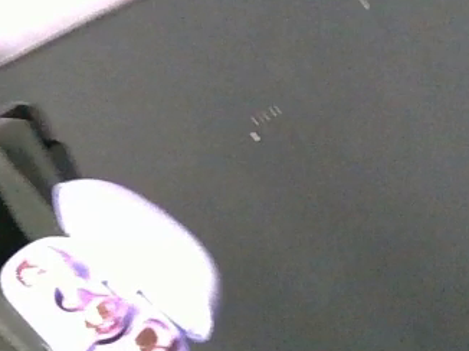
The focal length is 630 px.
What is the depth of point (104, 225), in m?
0.180
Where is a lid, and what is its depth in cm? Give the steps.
Pixel: (112, 219)
Endpoints: (68, 181), (216, 308)
Span in pixels = √((216 − 68)² + (308 − 181)²) = 195 px
Actual span ≈ 5.8 cm
Depth = focal length × actual span / span in pixels = 630 × 5.8 / 195 = 18.7 cm
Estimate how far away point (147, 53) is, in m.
0.722
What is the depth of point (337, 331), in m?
0.486
